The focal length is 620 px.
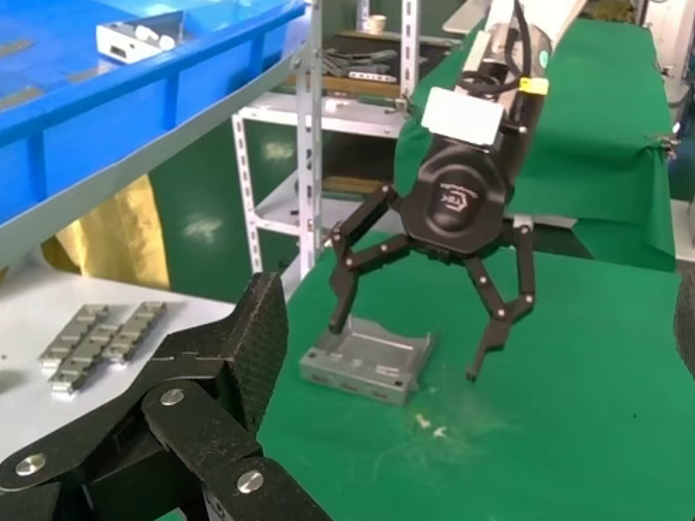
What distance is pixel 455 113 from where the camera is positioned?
364 millimetres

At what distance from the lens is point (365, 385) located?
1.777 ft

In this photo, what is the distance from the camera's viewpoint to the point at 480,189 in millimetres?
371

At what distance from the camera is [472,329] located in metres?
0.614

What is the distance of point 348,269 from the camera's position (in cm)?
41.2

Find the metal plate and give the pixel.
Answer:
(368,360)
